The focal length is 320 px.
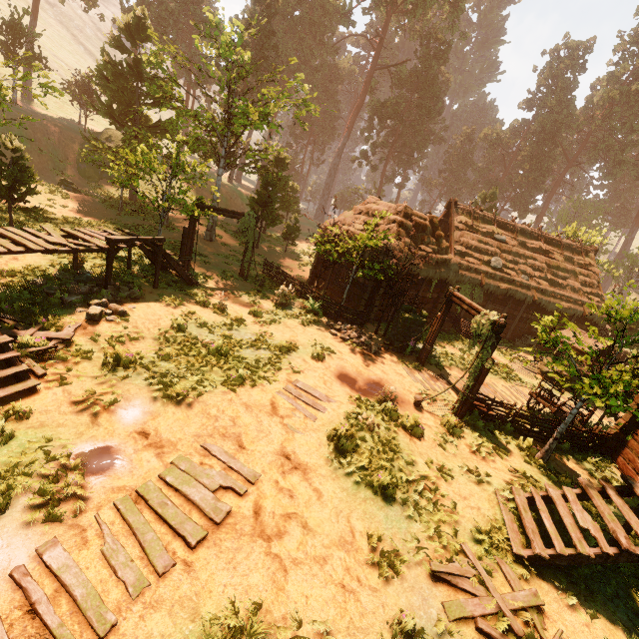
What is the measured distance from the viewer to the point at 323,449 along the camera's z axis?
25.1ft

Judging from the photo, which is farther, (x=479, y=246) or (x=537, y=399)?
(x=479, y=246)

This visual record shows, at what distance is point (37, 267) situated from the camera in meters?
10.8

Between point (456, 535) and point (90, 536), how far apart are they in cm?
654

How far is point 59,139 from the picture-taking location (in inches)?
1127

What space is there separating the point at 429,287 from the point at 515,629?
54.6 feet

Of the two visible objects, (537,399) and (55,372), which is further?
(537,399)

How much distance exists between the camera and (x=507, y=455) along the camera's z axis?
959 centimetres

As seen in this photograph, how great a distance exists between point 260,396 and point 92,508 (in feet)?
13.7

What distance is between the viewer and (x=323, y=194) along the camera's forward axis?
52.0m

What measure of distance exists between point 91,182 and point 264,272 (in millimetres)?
21365

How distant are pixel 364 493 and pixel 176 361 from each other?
19.3 feet

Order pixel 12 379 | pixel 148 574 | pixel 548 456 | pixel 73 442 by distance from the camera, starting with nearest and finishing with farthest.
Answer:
1. pixel 148 574
2. pixel 73 442
3. pixel 12 379
4. pixel 548 456

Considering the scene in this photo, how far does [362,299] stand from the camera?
1747 centimetres

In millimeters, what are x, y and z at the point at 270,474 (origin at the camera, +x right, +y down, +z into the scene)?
(-1018, 3198, 6582)

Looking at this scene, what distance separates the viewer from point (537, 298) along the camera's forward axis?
71.2 ft

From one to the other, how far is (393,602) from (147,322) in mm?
9385

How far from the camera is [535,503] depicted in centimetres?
746

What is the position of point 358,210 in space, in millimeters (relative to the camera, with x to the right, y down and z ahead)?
(2413, -6689, 19547)

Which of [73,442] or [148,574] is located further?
[73,442]

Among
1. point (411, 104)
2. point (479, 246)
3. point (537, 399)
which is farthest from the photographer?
point (411, 104)

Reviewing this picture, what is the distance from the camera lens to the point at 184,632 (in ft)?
13.4

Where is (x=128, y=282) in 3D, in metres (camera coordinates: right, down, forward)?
(-7.15, -1.40, 11.95)
